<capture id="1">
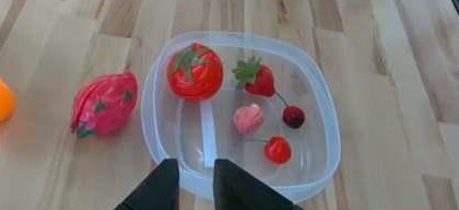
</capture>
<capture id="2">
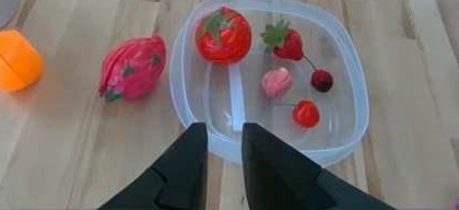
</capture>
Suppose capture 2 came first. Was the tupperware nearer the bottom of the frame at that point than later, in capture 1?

no

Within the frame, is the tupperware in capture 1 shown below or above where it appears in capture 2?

below

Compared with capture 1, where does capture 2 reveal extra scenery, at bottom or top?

bottom

